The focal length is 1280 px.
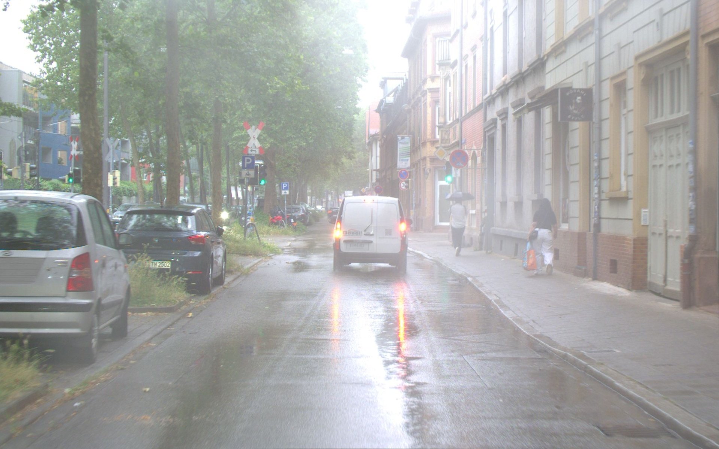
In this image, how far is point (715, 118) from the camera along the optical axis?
54.2ft

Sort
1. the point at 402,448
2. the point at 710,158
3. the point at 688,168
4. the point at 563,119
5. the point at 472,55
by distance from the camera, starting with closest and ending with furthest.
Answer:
1. the point at 402,448
2. the point at 710,158
3. the point at 688,168
4. the point at 563,119
5. the point at 472,55

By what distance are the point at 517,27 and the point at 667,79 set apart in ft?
56.4

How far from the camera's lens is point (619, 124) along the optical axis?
22531mm

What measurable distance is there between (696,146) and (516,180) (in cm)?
1869

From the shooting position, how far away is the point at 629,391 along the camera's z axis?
1044cm

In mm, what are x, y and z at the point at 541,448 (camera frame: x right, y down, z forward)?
(1158, 1427, 8044)

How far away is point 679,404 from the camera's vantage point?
952 cm

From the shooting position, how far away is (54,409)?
924cm

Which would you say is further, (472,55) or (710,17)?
(472,55)

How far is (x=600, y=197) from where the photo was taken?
24.9 m

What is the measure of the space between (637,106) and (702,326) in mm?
7742

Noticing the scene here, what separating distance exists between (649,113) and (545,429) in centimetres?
1236

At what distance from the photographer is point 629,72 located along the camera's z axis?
71.3ft

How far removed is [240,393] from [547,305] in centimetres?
1006

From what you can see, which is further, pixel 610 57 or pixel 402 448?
pixel 610 57

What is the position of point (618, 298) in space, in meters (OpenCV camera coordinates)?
(4.02, 1.21, 19.76)

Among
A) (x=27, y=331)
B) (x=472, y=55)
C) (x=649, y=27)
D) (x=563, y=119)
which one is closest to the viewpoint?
(x=27, y=331)

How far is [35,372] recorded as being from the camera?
31.4ft

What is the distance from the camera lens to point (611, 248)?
2279 centimetres

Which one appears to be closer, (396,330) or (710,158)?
(710,158)

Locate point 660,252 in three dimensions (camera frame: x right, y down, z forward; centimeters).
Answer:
(477, 50, 2018)

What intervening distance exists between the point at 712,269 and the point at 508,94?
72.5 ft
